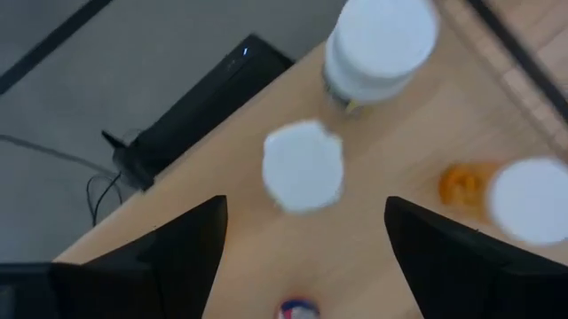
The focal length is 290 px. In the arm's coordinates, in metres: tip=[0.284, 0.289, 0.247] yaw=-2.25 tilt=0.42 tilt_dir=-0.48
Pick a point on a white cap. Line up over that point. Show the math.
White cap: pixel (527, 191)
Where the gripper would land: (312, 205)
Offset right in the image ≈ 0.109 m
Offset up in the image ≈ 0.005 m
Image right, in the arm's axes = (cos(yaw), sin(yaw)) = (cos(-2.25), sin(-2.25)) = (-0.628, -0.778)
Image up, in the arm's axes = (-sin(yaw), cos(yaw)) = (0.778, -0.628)
Move = offset right * image right + offset up * image up = 0.109 * (-0.628, -0.778) + 0.005 * (0.778, -0.628) = (-0.065, -0.088) m
New position = tip + move = (0.284, 0.289) + (-0.065, -0.088) = (0.219, 0.201) m
Distance to move = sqrt((-0.065)^2 + (-0.088)^2) = 0.109 m
Already lined up (within 0.02 m)? 0.109 >= 0.02, so no
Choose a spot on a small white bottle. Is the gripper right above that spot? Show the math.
Small white bottle: pixel (382, 41)
Where the gripper would land: (312, 205)
Offset right in the image ≈ 0.031 m
Offset up in the image ≈ 0.073 m
Image right, in the arm's axes = (cos(yaw), sin(yaw)) = (cos(-2.25), sin(-2.25)) = (-0.628, -0.778)
Image up, in the arm's axes = (-sin(yaw), cos(yaw)) = (0.778, -0.628)
Move = offset right * image right + offset up * image up = 0.031 * (-0.628, -0.778) + 0.073 * (0.778, -0.628) = (0.037, -0.070) m
New position = tip + move = (0.284, 0.289) + (0.037, -0.070) = (0.321, 0.219) m
Distance to move = sqrt(0.037^2 + (-0.070)^2) = 0.079 m
Lined up (within 0.02 m)? 0.079 >= 0.02, so no
